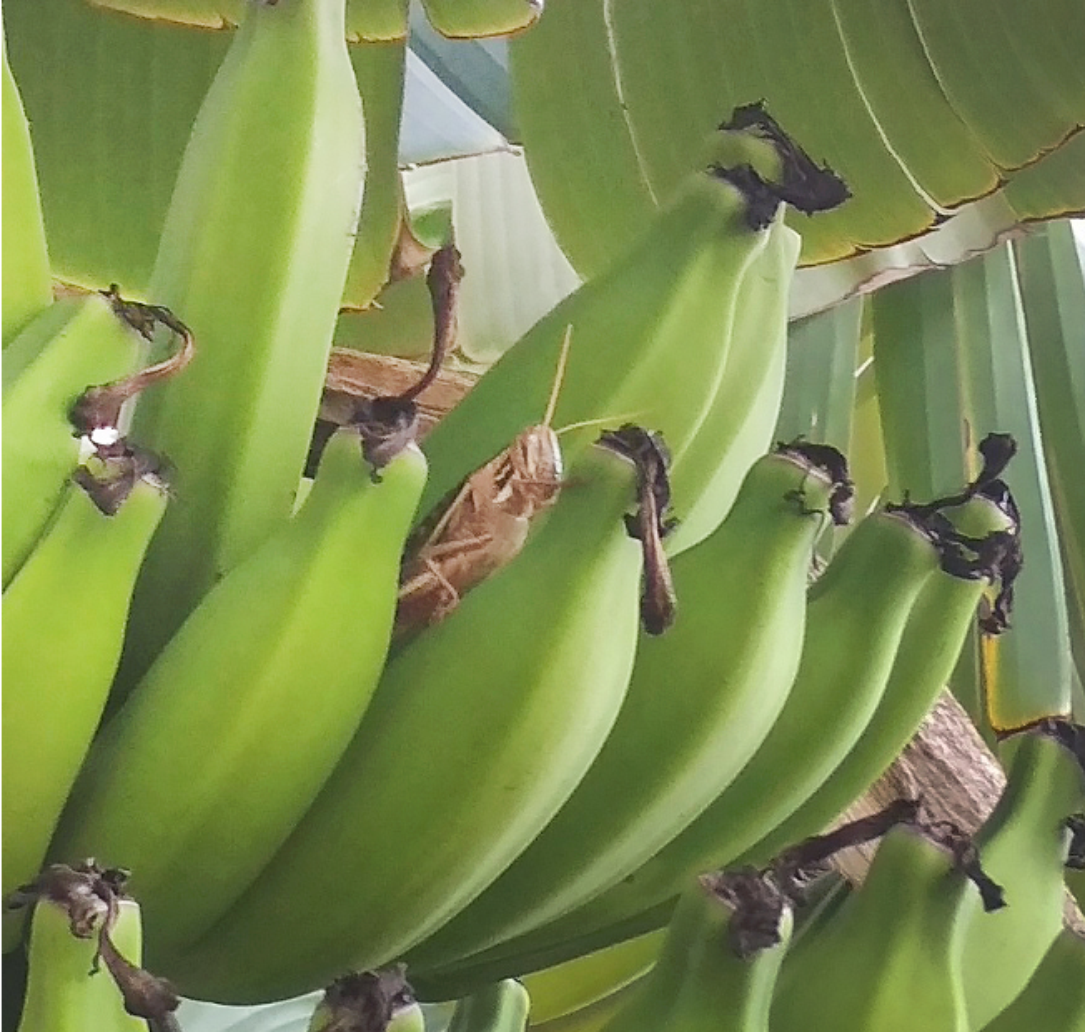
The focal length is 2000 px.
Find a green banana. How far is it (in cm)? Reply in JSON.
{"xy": [451, 738], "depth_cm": 37.0}
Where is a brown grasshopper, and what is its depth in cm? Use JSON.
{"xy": [481, 523], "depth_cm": 39.1}
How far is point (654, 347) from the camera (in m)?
0.427
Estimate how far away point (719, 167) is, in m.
0.418
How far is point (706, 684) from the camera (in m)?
0.397
